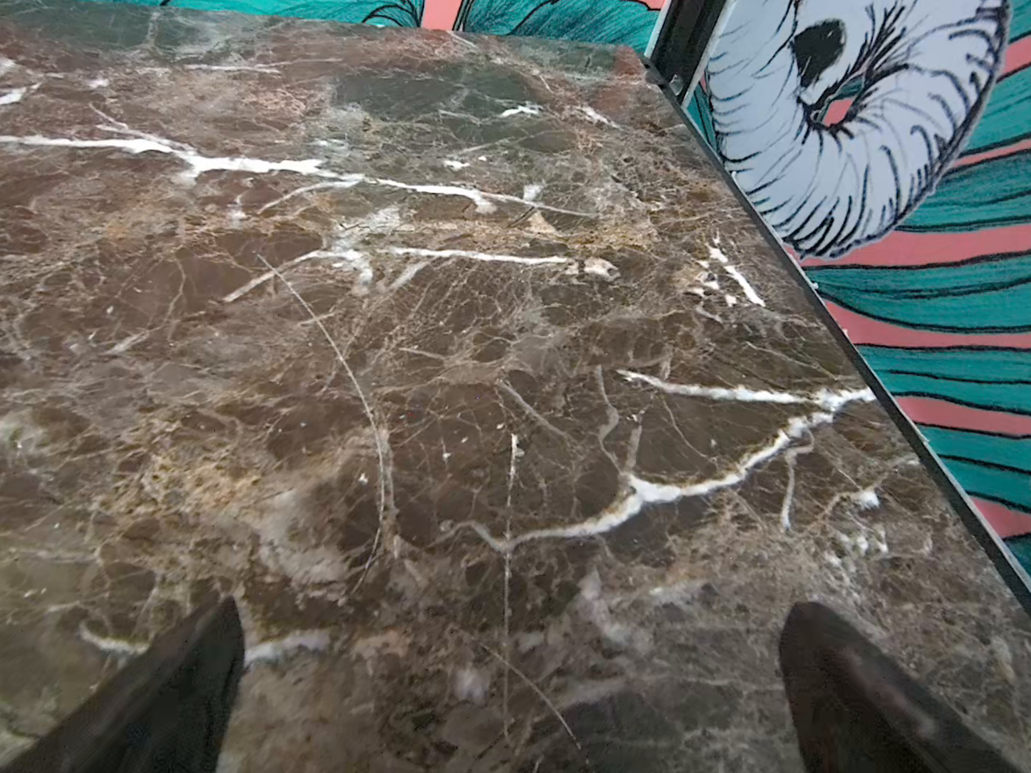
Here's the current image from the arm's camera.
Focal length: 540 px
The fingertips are 0.063 m off the tabletop.
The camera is 0.166 m above the tabletop.
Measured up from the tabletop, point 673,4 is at 0.020 m.
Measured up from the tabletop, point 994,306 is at 0.019 m.
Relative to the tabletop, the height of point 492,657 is 0.000 m.
